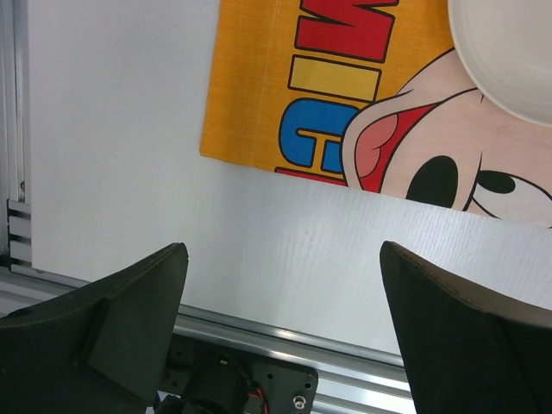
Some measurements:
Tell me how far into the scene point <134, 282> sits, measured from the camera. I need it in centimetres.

Roughly 9.9 cm

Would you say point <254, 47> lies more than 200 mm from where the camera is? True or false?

True

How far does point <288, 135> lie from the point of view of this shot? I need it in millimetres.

Roughly 294 mm

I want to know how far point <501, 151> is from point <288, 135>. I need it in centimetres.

Roughly 17.8 cm

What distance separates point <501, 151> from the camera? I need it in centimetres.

Roughly 27.6 cm

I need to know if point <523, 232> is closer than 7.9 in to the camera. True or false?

False

